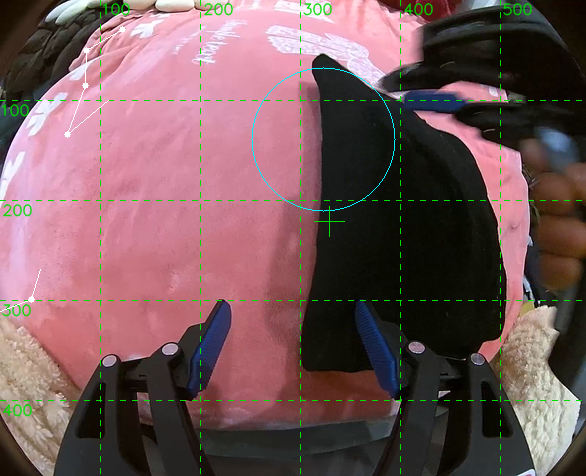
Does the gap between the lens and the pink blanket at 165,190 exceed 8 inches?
Nope
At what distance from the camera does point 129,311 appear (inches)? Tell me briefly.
Roughly 4.6 inches from the viewpoint.
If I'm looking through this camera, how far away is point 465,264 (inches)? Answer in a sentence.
The camera is 5.3 inches from point 465,264.
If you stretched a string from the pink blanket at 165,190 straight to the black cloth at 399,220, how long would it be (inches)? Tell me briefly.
Just about 6.4 inches.
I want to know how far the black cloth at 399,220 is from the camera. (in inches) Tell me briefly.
Estimated at 5.4 inches.
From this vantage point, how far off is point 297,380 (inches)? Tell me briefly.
Depth: 5.1 inches.
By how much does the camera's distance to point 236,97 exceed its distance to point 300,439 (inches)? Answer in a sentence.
It's 2.7 inches farther away.
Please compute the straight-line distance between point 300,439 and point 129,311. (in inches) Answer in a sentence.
That's roughly 5.5 inches.
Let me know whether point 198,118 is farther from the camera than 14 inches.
Nope
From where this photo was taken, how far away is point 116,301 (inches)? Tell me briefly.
Depth: 4.5 inches.
